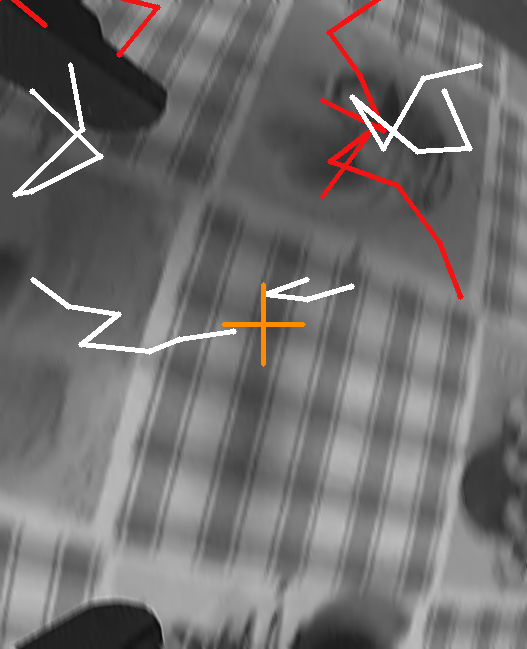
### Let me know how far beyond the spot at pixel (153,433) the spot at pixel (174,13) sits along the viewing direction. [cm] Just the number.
2.8

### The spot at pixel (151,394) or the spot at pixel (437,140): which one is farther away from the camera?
spot at pixel (437,140)

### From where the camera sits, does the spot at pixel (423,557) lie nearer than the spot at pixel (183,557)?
no

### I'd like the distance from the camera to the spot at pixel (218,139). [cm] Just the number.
20.4

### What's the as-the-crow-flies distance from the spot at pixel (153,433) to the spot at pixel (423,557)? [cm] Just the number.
11.4

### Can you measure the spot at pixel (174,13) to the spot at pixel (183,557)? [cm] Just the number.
20.6

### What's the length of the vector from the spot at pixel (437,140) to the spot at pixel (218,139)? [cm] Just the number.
10.6

